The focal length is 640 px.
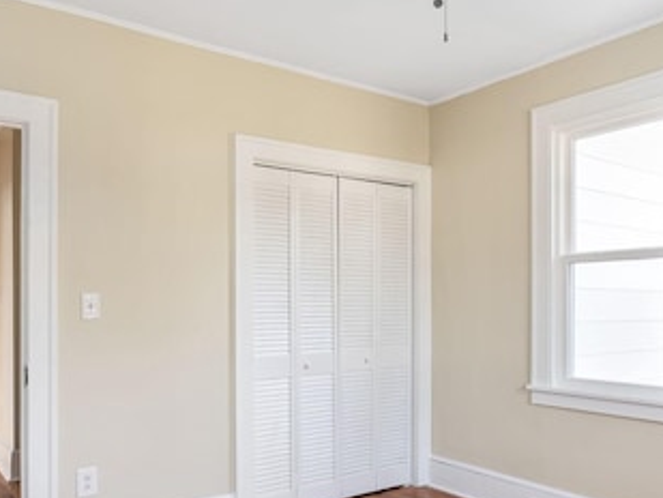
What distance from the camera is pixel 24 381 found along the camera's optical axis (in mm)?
2870

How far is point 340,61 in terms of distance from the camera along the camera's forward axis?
369cm

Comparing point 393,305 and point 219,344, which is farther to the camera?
point 393,305

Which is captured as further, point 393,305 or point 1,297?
point 1,297

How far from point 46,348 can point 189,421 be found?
0.79 m

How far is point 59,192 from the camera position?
2.99 m

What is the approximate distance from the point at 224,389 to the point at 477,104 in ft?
7.57

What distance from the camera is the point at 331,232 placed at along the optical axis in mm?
3921

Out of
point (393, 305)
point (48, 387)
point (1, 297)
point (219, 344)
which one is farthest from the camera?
point (1, 297)

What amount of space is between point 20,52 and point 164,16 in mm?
651

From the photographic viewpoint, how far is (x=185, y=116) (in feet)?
11.1

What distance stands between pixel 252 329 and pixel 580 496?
1.97m

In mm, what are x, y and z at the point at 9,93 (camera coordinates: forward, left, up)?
(2918, 1382, 656)

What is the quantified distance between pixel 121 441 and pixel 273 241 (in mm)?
1342

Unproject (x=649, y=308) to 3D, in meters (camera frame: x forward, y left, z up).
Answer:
(3.06, -1.58, -0.30)

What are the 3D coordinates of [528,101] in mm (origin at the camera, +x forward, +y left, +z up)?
(3671, -1130, 822)

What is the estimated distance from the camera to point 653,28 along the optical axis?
10.1ft

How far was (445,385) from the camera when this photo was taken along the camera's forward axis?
4111 millimetres

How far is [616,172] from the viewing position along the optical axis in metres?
3.29

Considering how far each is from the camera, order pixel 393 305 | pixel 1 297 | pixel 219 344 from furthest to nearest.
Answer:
pixel 1 297 → pixel 393 305 → pixel 219 344

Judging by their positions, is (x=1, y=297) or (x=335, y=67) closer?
(x=335, y=67)

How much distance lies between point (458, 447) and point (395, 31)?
2.50 meters

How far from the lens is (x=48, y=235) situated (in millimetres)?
2935
